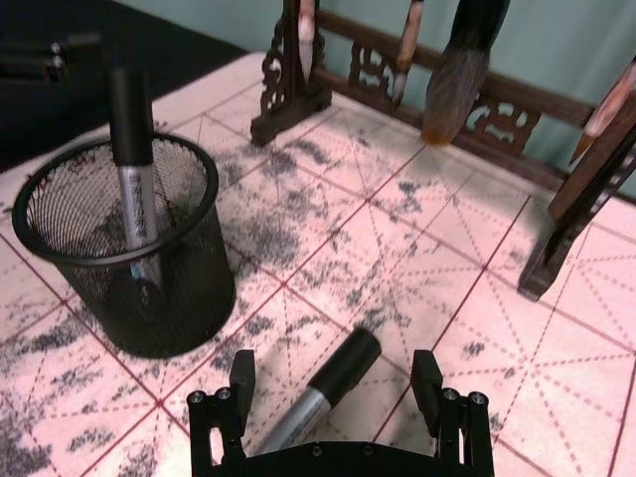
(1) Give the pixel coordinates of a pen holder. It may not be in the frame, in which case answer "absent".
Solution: (169, 299)
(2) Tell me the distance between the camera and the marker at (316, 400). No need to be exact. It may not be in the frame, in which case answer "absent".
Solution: 8 inches
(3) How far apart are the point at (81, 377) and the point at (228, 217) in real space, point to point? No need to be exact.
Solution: 6 inches
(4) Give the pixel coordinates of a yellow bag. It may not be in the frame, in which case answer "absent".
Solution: absent
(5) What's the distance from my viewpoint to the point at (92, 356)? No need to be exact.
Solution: 9 inches
